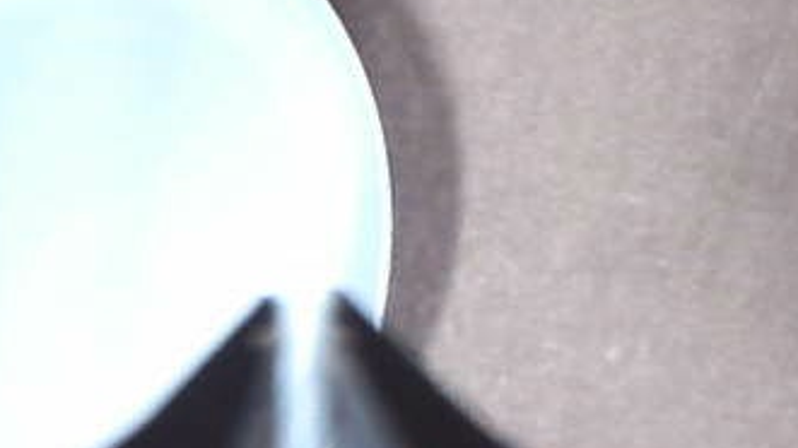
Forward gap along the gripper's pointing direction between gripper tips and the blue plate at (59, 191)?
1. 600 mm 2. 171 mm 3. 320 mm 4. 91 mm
2. 171 mm
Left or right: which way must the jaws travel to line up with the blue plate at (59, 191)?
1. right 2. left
2. left
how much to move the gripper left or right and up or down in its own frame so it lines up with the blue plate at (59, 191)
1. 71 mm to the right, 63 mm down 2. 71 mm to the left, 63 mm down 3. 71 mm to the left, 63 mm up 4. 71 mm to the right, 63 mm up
2. 71 mm to the left, 63 mm down
